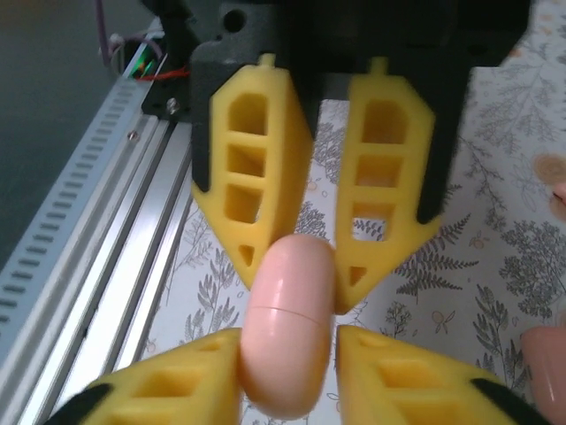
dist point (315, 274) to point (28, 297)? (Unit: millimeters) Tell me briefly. Between point (315, 274) and point (28, 297), the distance is 272 mm.
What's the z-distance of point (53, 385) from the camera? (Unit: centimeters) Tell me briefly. The estimated depth of point (53, 385) from the camera is 22.8 cm.
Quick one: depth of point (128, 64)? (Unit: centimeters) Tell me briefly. In camera coordinates, point (128, 64) has a depth of 40.6 cm.
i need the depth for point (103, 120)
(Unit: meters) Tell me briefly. The camera is separated from point (103, 120) by 0.354 m.
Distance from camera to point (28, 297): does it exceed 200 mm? Yep
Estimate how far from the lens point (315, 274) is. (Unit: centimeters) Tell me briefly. The range from the camera to point (315, 274) is 8.4 cm.
